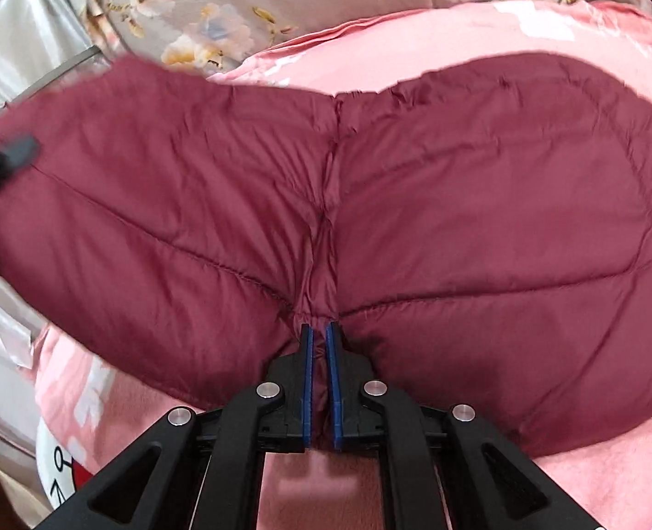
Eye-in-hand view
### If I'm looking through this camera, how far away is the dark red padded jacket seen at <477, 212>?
10.3 centimetres

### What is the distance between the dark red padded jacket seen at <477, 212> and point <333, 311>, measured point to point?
7.5 centimetres

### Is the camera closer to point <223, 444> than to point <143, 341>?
yes

